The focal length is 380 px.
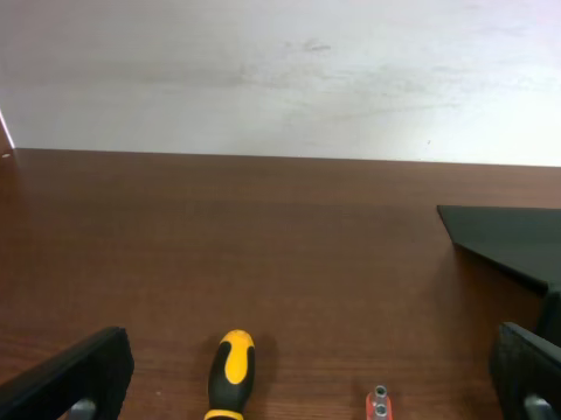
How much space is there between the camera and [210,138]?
0.631m

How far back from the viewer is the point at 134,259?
407mm

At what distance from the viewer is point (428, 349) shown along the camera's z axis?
29.3 cm

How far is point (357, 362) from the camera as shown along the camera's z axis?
28.6cm

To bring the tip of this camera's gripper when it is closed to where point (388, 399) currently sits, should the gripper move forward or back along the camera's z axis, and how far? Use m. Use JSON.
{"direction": "forward", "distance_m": 0.151}

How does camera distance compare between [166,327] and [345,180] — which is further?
[345,180]

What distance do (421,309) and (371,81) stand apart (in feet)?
1.181

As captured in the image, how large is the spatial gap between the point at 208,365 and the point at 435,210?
334mm

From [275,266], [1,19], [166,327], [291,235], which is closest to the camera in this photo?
[166,327]

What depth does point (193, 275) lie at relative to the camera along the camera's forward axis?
381 mm

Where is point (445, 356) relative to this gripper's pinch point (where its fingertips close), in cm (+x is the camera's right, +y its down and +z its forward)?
(12.2, 8.1, 19.1)

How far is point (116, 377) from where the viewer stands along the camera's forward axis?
0.302 ft

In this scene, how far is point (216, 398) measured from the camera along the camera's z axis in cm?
23.9

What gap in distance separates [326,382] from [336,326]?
0.054 m

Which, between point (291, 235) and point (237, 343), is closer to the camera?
point (237, 343)

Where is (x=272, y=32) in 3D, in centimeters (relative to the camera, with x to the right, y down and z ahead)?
(-1.0, -25.3, 54.1)

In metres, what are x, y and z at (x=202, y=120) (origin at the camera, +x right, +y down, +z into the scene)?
(-0.122, -0.143, 0.618)

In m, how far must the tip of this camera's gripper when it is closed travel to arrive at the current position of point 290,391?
0.199

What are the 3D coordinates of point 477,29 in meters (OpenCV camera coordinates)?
(0.272, -0.250, 0.500)

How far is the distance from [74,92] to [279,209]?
39.7cm

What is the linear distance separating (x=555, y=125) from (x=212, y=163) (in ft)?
1.769

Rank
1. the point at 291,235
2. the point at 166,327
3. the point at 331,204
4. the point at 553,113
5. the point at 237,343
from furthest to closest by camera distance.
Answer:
the point at 553,113
the point at 331,204
the point at 291,235
the point at 166,327
the point at 237,343

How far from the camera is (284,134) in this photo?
0.612m

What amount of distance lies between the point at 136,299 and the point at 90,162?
0.355m

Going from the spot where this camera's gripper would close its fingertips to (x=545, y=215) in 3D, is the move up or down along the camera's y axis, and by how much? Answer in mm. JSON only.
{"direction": "up", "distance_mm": 27}

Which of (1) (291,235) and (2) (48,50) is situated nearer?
(1) (291,235)

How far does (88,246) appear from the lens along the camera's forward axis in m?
0.432
